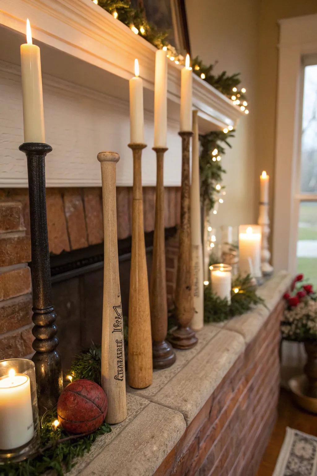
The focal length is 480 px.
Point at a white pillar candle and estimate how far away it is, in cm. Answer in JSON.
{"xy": [32, 91], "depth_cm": 104.7}
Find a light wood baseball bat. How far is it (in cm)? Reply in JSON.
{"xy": [112, 298], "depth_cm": 120.4}
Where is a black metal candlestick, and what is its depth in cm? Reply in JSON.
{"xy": [41, 283], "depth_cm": 112.7}
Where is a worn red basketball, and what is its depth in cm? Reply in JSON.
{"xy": [81, 407], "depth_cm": 112.9}
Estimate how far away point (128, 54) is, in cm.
140.3
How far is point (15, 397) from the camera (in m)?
1.04
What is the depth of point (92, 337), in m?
1.76
